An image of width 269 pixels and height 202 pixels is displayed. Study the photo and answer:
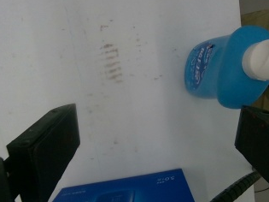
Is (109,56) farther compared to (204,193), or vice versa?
(204,193)

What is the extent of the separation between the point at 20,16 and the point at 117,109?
236mm

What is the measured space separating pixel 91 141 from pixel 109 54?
0.550 ft

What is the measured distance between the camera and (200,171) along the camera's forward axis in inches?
14.32

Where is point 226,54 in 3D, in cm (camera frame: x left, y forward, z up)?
(-9.0, 17.7, 4.5)

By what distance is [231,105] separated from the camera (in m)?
0.20

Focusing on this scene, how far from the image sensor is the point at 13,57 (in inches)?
13.37

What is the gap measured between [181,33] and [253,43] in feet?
0.58

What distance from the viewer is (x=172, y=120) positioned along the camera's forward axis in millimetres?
350

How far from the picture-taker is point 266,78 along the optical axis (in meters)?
0.15

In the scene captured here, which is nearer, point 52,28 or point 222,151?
point 52,28

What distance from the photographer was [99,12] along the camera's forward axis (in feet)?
1.06

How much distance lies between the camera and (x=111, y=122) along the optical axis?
1.153 feet

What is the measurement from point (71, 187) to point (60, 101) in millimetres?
174

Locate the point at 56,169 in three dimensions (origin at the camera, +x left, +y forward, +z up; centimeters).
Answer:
(3.2, 7.5, -2.8)

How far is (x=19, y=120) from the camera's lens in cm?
35.7

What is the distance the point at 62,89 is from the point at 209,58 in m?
0.26

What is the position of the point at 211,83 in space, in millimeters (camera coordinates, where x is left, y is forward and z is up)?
(-87, 207, 20)

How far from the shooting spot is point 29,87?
34.6cm

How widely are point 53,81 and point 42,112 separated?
6.2cm

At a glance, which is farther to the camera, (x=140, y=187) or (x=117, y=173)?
(x=117, y=173)
